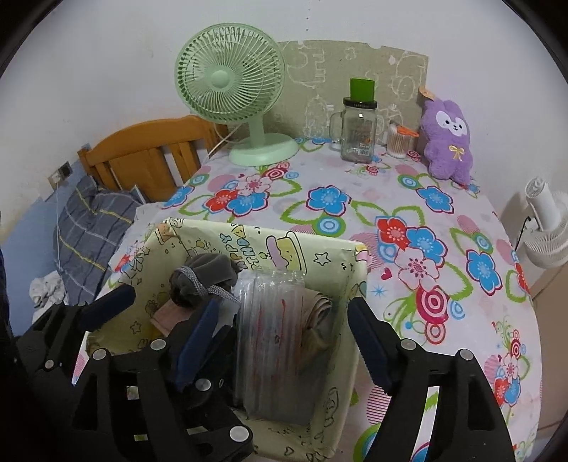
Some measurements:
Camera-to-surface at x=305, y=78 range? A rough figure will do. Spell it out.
forty-four centimetres
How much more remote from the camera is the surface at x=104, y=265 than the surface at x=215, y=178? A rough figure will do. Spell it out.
seventeen centimetres
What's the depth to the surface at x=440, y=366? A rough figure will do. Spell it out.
six centimetres
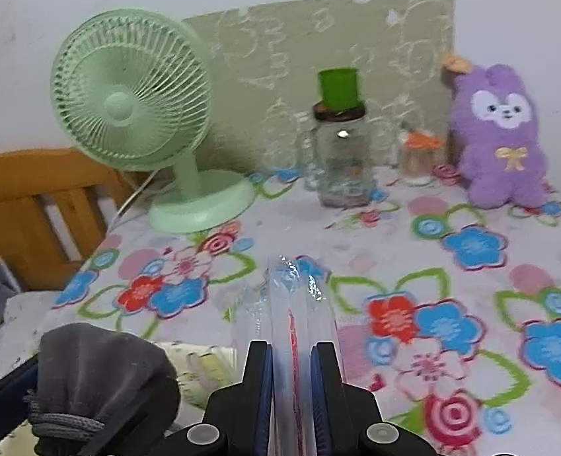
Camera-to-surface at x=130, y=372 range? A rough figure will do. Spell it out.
twelve centimetres
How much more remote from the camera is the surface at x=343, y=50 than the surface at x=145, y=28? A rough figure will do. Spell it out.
nineteen centimetres
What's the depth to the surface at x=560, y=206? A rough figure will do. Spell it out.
forty-nine centimetres
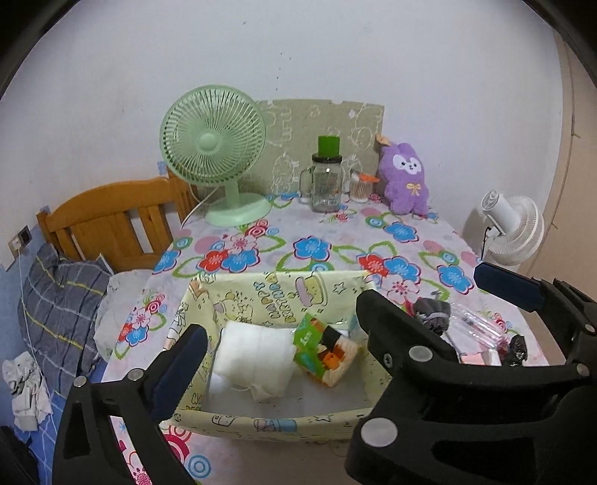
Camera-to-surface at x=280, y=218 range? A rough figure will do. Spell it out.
fifty-four centimetres
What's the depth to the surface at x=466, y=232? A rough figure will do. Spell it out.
eighty centimetres
